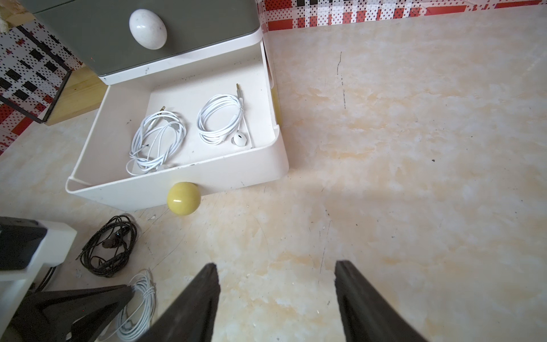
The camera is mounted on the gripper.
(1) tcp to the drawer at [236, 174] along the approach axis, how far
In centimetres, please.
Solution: 9.4 centimetres.
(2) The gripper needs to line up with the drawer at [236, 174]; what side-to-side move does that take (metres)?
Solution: Left 0.037 metres.
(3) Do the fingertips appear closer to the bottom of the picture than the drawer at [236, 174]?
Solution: Yes.
